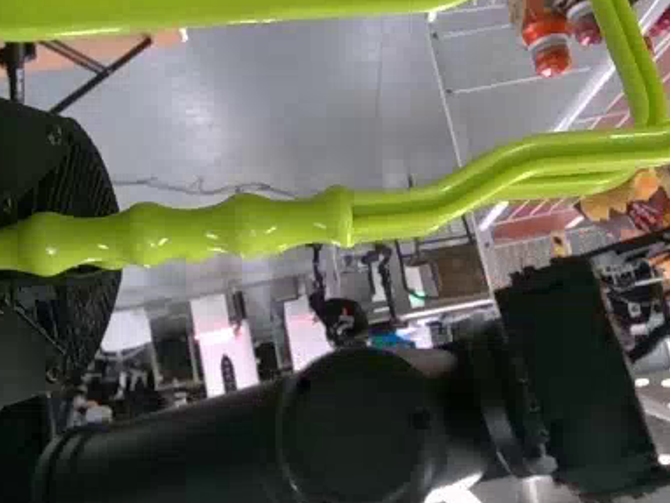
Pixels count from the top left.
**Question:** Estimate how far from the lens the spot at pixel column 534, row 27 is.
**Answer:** 71.8 cm

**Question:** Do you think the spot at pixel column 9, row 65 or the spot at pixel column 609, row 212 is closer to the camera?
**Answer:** The spot at pixel column 609, row 212

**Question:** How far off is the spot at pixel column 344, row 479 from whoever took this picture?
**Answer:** 26.0 cm

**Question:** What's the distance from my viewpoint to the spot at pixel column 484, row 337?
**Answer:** 29.2 cm

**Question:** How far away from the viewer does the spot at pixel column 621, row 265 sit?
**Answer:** 28.7 cm

